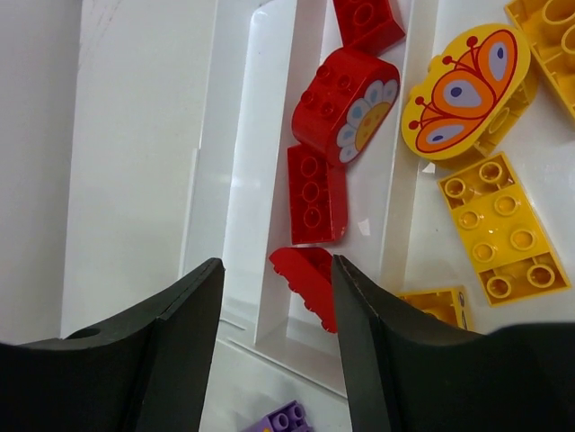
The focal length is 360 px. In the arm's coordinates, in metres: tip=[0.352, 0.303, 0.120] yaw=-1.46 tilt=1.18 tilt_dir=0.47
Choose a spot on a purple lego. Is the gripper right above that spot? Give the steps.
Purple lego: pixel (288, 418)
Going straight down, the gripper lands at: (374, 267)
Offset right in the image ≈ -0.068 m
Offset up in the image ≈ -0.100 m
Image right, in the arm's axes = (cos(yaw), sin(yaw)) = (cos(-1.46), sin(-1.46)) = (0.111, -0.994)
Image up, in the arm's axes = (-sin(yaw), cos(yaw)) = (0.994, 0.111)
Move = offset right * image right + offset up * image up = -0.068 * (0.111, -0.994) + (-0.100) * (0.994, 0.111) = (-0.107, 0.056) m
Target = tip + move = (0.352, 0.303) + (-0.107, 0.056) = (0.245, 0.359) m
Distance to move = sqrt((-0.107)^2 + 0.056^2) = 0.121 m
Lined up (within 0.02 m)? 0.121 >= 0.02, so no
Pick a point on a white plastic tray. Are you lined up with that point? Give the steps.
White plastic tray: pixel (270, 47)
Going straight down, the gripper lands at: (374, 267)
Offset right in the image ≈ -0.075 m
Offset up in the image ≈ 0.176 m
Image right, in the arm's axes = (cos(yaw), sin(yaw)) = (cos(-1.46), sin(-1.46)) = (0.111, -0.994)
Image up, in the arm's axes = (-sin(yaw), cos(yaw)) = (0.994, 0.111)
Move = offset right * image right + offset up * image up = -0.075 * (0.111, -0.994) + 0.176 * (0.994, 0.111) = (0.167, 0.094) m
Target = tip + move = (0.352, 0.303) + (0.167, 0.094) = (0.519, 0.397) m
Distance to move = sqrt(0.167^2 + 0.094^2) = 0.192 m
Lined up (within 0.02 m)? 0.192 >= 0.02, so no
